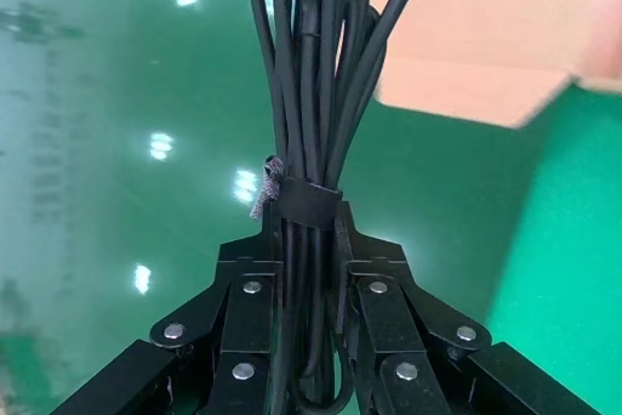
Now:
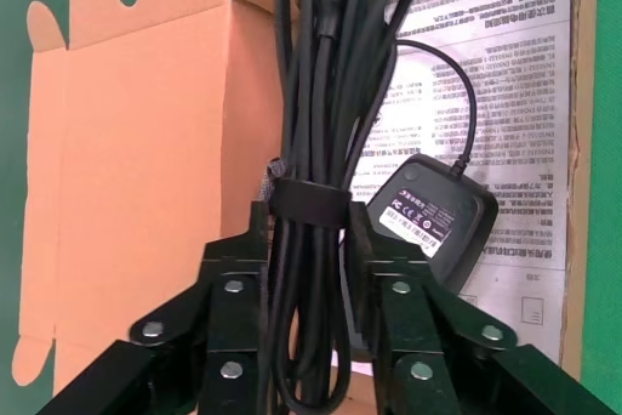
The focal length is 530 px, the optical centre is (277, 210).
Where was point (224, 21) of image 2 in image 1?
out of view
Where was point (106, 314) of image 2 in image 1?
[450, 24]
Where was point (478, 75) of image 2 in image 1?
out of view
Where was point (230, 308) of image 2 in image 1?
on the gripper
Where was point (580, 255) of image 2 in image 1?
out of view
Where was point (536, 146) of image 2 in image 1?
out of view
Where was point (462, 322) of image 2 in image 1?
on the gripper
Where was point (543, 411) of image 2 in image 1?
on the gripper
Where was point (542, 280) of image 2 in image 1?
out of view
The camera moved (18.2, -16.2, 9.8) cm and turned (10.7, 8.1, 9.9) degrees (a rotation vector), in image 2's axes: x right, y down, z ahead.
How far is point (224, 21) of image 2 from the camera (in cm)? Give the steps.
Same point in image 1: out of view, so can't triangulate
Depth by eye ~ 29.6 cm
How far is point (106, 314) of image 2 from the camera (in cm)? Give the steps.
Same point in image 1: (450, 24)
Lens distortion: small
With the camera's turn undone = (450, 24) rotated by (-10.7, -8.1, -9.9) degrees = (341, 115)
Parallax in x = 341 - 106 = 235 px
Pixels from centre = 341 - 277 = 64 px
Depth = (focal length * move right - pixels from centre * move ahead) / parallax = (530 * 18.2 - 64 * 9.8) / 235 = (9646 - 627.2) / 235 = 9018.8 / 235 = 38.4 cm
